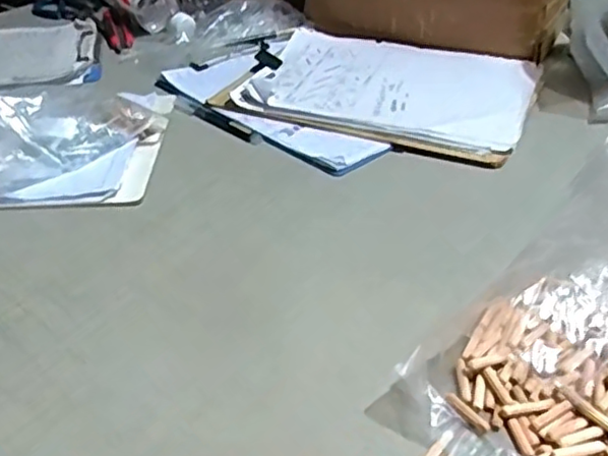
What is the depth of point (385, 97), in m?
0.730
